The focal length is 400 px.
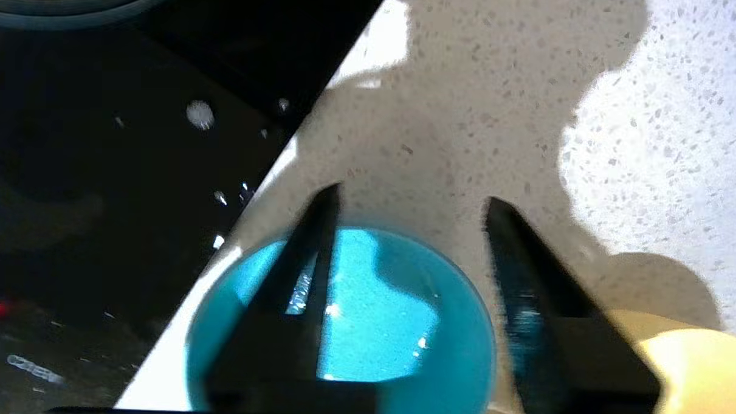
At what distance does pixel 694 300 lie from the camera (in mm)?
209

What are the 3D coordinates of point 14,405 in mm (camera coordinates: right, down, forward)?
(-164, 92, 184)

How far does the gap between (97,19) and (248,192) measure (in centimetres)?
8.7

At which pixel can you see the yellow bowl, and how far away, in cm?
[702,370], 20.3 cm

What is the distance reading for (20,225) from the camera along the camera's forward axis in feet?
0.554

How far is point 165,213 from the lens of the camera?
0.570 ft

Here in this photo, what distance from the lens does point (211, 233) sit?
0.177m

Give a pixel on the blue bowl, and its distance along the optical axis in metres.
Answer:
(374, 321), 0.188 metres

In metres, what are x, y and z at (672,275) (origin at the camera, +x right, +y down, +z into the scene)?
(0.161, 0.036, 0.204)

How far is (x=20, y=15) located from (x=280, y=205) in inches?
4.69

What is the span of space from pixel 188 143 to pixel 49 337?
0.110 m

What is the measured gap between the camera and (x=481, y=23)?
6.69 inches

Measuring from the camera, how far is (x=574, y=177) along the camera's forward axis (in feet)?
0.616

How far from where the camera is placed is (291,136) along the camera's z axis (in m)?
0.172

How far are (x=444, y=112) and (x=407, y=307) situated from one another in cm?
9.2

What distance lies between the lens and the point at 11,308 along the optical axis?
0.574 feet
